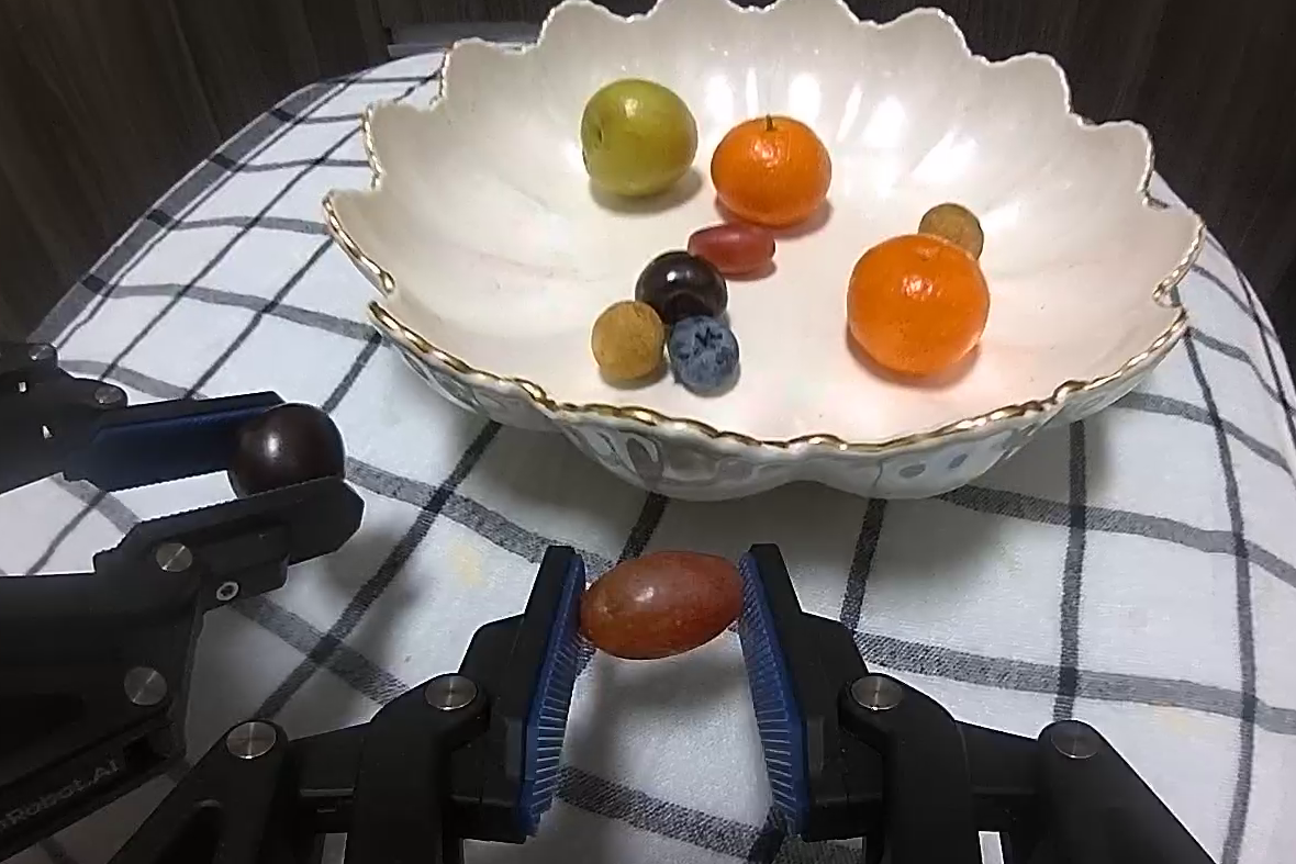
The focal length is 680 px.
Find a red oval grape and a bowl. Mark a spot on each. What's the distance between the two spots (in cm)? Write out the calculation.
Red oval grape: pixel (662, 603), depth ≈ 10.9 cm
Bowl: pixel (871, 469), depth ≈ 12.7 cm
Gap in the image plane ≈ 4.5 cm
Depth gap = 12.7 - 10.9 = 1.8 cm
Distance = √(gap in the image plane² + depth gap²) = √(4.5² + 1.8²) = 4.8 cm
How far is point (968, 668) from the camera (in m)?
0.14
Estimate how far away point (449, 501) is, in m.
0.19
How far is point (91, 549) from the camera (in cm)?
16.7
